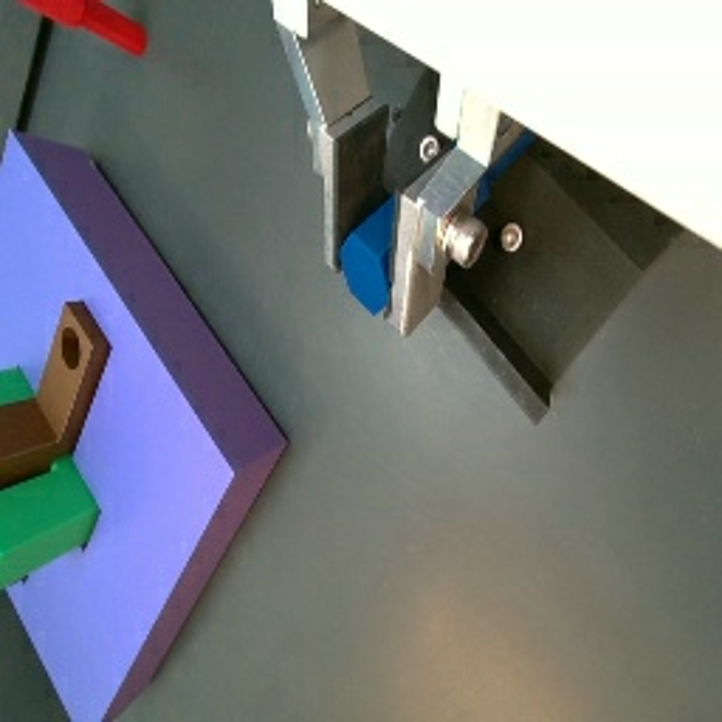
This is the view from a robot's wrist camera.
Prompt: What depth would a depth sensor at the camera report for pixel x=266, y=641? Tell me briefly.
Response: Measured from the camera, pixel x=266, y=641 is 11.9 in away.

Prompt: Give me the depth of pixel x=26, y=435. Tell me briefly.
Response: From where the picture was taken, pixel x=26, y=435 is about 10.4 in away.

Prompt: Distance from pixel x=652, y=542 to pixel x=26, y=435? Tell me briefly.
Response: A straight line from pixel x=26, y=435 to pixel x=652, y=542 would be 13.4 in long.

